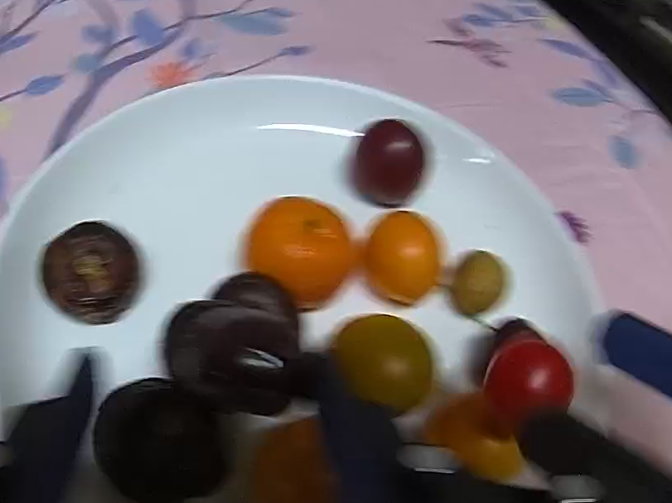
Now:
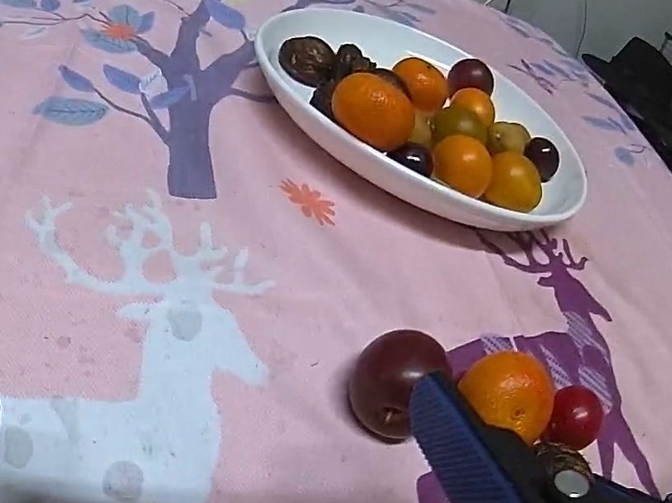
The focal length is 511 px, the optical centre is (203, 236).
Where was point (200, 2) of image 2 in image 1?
out of view
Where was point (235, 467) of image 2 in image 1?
out of view
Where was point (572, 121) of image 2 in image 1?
[542, 106]
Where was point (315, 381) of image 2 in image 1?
out of view
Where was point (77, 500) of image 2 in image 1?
out of view
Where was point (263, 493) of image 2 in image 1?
out of view
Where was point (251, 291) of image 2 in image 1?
out of view
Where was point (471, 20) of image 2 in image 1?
out of view
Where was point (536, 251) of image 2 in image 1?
out of view
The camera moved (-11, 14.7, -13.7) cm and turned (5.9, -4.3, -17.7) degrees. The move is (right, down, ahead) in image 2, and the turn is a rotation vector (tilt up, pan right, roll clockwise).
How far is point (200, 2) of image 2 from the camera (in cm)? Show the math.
Same point in image 1: out of view, so can't triangulate
Depth ≈ 40.6 cm
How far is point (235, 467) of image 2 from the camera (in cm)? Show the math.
Same point in image 1: out of view, so can't triangulate
Depth ≈ 15.8 cm
